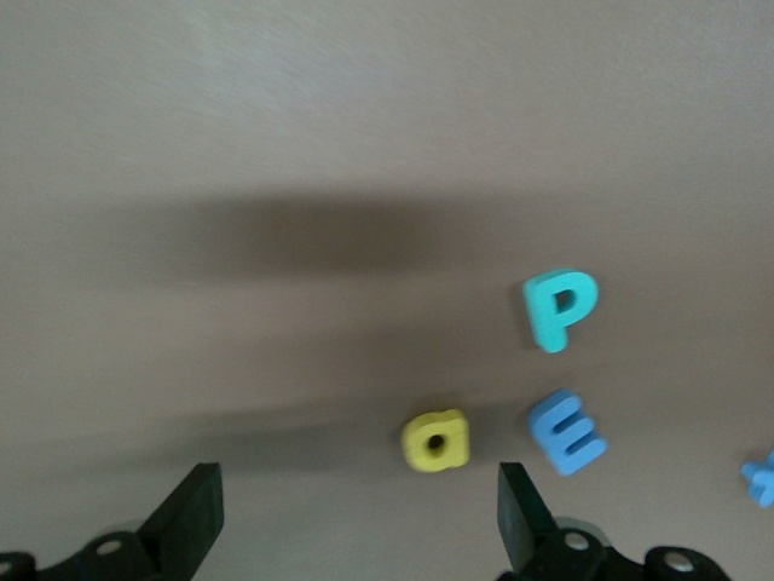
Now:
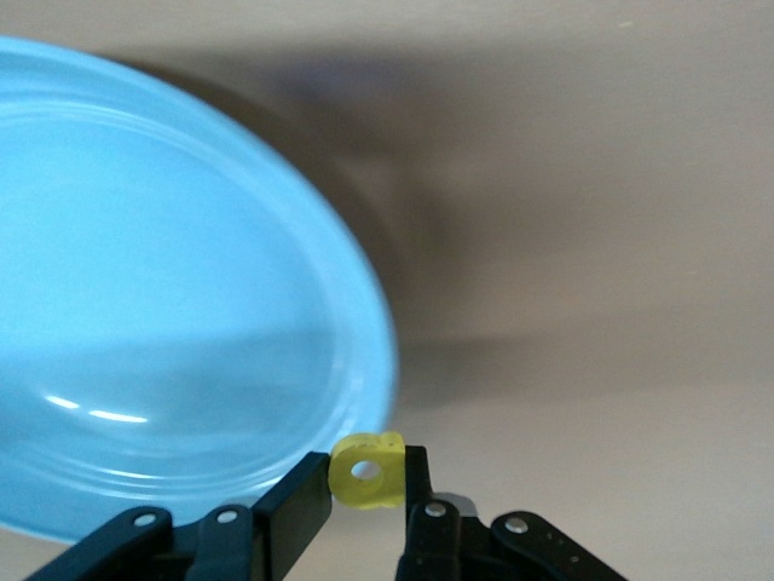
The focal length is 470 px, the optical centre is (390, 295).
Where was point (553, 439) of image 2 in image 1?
[113, 500]
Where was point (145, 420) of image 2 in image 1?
out of view
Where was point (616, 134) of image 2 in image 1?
[26, 135]
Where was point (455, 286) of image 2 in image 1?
out of view
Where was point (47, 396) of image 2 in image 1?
out of view
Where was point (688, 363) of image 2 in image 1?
[238, 396]
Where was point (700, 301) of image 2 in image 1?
[216, 322]
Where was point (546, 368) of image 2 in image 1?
[62, 408]
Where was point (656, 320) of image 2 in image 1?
[173, 344]
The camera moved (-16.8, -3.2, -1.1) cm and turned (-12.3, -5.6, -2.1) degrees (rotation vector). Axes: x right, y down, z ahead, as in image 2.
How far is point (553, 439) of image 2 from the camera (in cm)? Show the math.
In image 1: (113, 500)
Lens distortion: small
Without the rotation = (113, 500) rotated by (12.3, 5.6, 2.1) degrees = (182, 374)
Shift in x = 182 - 553 = -371 px
Pixels from centre = 182 - 390 = -208 px
Depth = (focal length * move right - pixels from centre * move ahead) / shift = (470 * (-16.8) - (-208) * (-1.1)) / (-371) = (-7896 - 228.8) / (-371) = -8124.8 / (-371) = 21.9 cm
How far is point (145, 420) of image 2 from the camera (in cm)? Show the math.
In image 1: out of view, so can't triangulate
Depth ~ 19.0 cm
